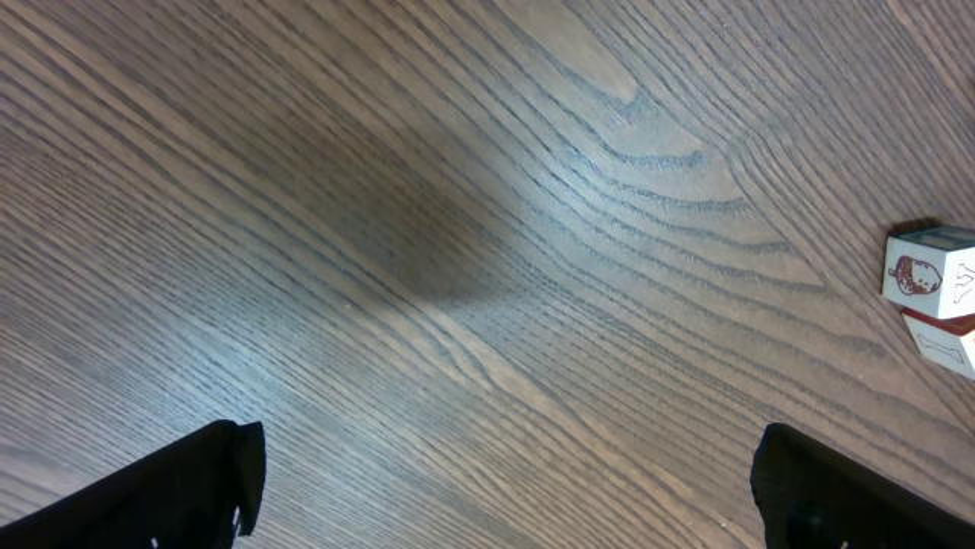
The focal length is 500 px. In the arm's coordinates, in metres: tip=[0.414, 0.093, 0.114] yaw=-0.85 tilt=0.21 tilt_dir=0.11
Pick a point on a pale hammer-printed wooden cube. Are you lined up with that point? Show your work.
Pale hammer-printed wooden cube: at (930, 266)
Where the gripper would land: (452, 273)
Offset right in the image ≈ 0.202 m
Offset up in the image ≈ 0.007 m
Image right, in the arm's axes = (cos(yaw), sin(yaw)) = (cos(-0.85), sin(-0.85)) = (0.660, -0.751)
Image up, in the arm's axes = (-sin(yaw), cos(yaw)) = (0.751, 0.660)
Move = offset right * image right + offset up * image up = 0.202 * (0.660, -0.751) + 0.007 * (0.751, 0.660) = (0.139, -0.147) m
Target = tip + move = (0.414, 0.093) + (0.139, -0.147) = (0.553, -0.054) m
Length of the move = sqrt(0.139^2 + (-0.147)^2) = 0.202 m
Lined up (within 0.02 m)? 0.202 >= 0.02, so no
